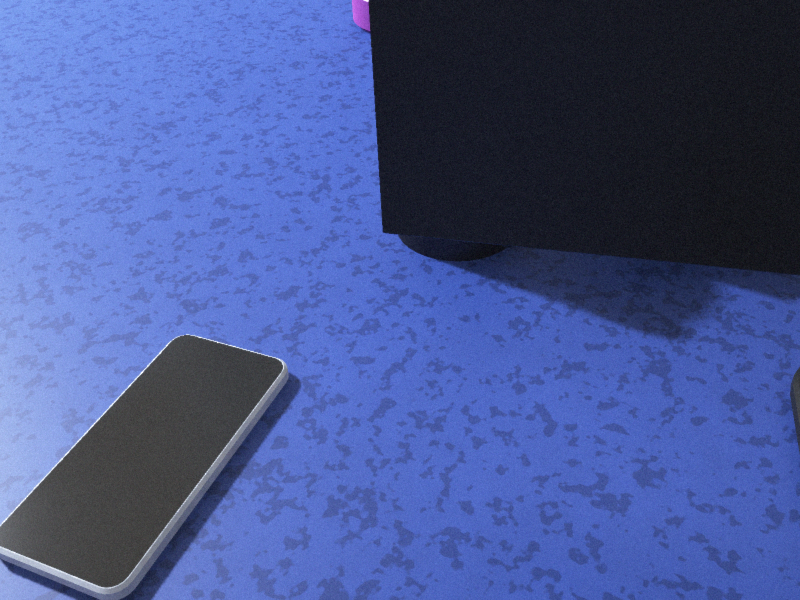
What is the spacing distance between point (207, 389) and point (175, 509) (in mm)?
72

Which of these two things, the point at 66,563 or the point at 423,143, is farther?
the point at 66,563

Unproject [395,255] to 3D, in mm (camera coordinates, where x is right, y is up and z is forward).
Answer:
(-3, 27, 517)

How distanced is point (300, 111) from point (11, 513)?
0.397 m

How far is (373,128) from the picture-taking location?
645 mm

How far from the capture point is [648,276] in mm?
492

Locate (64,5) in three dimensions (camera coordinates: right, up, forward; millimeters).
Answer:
(-345, 303, 880)

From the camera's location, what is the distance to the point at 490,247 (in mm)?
509

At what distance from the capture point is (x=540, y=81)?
27.6 cm

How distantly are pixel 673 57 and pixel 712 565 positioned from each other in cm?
20.3

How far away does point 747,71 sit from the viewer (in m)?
0.259

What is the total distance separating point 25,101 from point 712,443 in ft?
1.952

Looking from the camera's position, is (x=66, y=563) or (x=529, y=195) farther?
(x=66, y=563)

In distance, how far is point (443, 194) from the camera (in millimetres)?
311

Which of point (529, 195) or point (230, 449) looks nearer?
point (529, 195)

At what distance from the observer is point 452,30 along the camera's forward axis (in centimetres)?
27.2

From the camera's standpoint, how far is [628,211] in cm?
29.8
